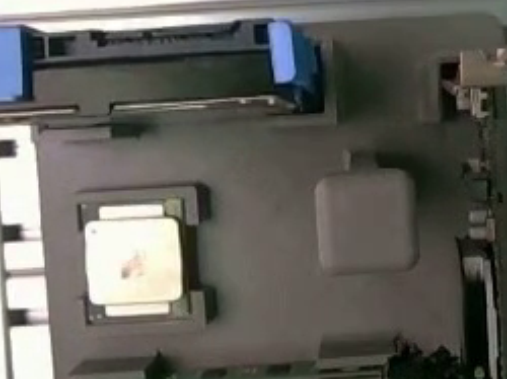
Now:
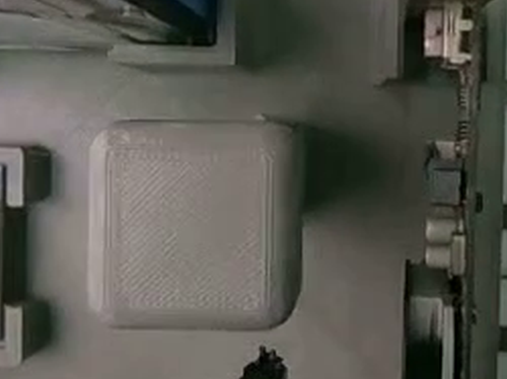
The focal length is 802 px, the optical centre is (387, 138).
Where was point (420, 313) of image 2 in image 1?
[469, 266]
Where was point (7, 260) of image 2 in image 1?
[189, 261]
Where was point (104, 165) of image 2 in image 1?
[324, 197]
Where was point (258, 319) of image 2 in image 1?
[402, 263]
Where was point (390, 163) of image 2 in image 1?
[435, 174]
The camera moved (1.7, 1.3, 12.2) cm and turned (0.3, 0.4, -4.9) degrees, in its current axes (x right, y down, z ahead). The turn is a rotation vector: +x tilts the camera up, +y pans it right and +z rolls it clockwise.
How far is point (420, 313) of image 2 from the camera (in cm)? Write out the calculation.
Same point in image 1: (469, 266)
Lens distortion: small
Corrected for the turn = (469, 266) rotated by (-0.3, -0.4, 4.9) degrees = (452, 277)
Disparity in y = 277 − 313 = -36 px
Pixels from centre = 277 − 138 = 139 px
Depth = (focal length × move down − pixels from centre × move ahead) / disparity = (802 × 1.3 − 139 × 12.2) / (-36) = (1042.6 − 1695.8) / (-36) = -653.2 / (-36) = 18.1 cm
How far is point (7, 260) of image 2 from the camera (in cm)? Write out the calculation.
Same point in image 1: (189, 261)
Lens distortion: small
Corrected for the turn = (189, 261) rotated by (-0.3, -0.4, 4.9) degrees = (173, 248)
Disparity in x = 173 − 7 = 166 px
Pixels from centre = 173 − 387 = -214 px
Depth = (focal length × move right − pixels from centre × move ahead) / disparity = (802 × 1.7 − (-214) × 12.2) / 166 = (1363.4 − (-2610.8)) / 166 = 3974.2 / 166 = 23.9 cm
